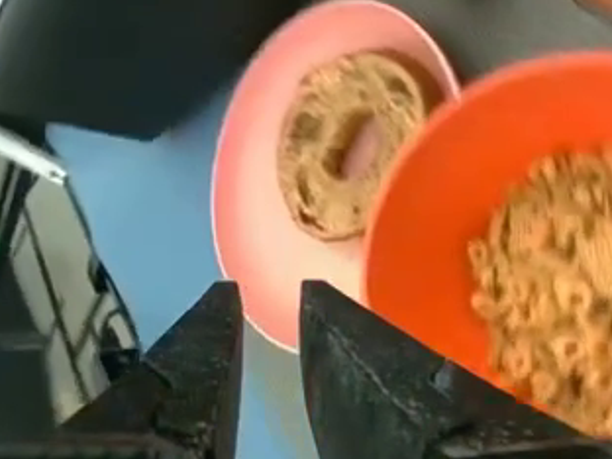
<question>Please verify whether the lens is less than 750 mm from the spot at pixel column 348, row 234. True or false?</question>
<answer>true</answer>
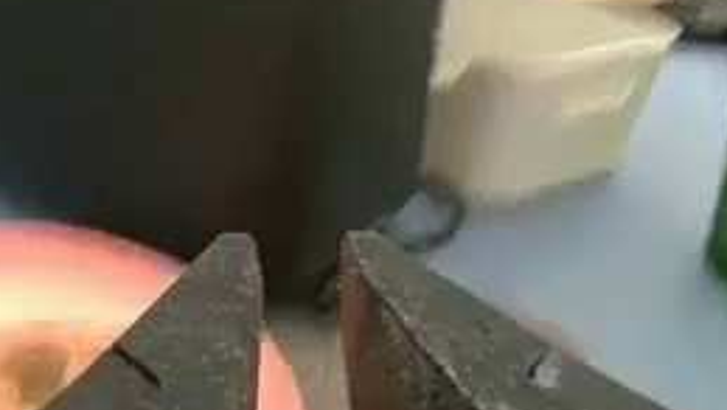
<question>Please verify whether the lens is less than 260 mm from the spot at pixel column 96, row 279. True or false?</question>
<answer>false</answer>
